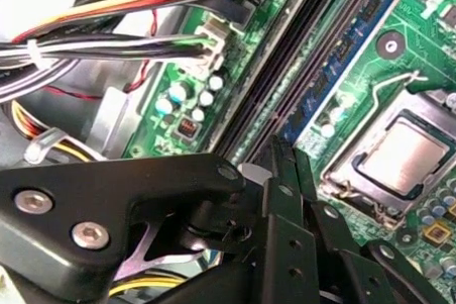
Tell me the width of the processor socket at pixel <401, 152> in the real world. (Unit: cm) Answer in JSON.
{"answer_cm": 6.5}
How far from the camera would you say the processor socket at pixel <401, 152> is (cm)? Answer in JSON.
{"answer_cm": 19.0}
